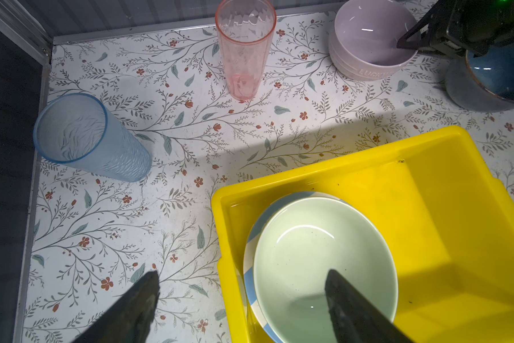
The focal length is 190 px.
**Question:** how far r the fingers from the pale green bowl at (318,235)
Use inches. Reply in plain English.
**Answer:** 8.1 inches from the fingertips.

**Question:** In the camera's picture, would you move the gripper up or down to point at the pink tumbler at (244,18)? Reply in plain English.
**Answer:** Shift up.

**Question:** The gripper must shift which way to line up with the pink tumbler at (244,18), left or right? Reply in plain English.
**Answer:** That's right.

**Question:** Is the gripper going to be short of the pink tumbler at (244,18) even after moving 19 inches in the direction it points? (Y/N)
**Answer:** N

